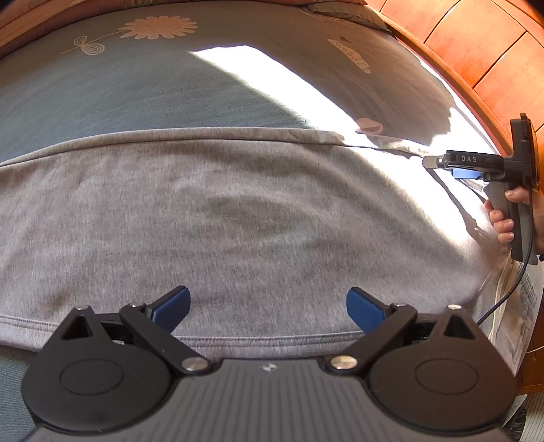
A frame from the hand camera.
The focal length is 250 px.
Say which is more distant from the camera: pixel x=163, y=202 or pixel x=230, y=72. pixel x=230, y=72
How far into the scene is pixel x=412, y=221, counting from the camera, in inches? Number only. 10.4
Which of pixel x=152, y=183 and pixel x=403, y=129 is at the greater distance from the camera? pixel x=403, y=129
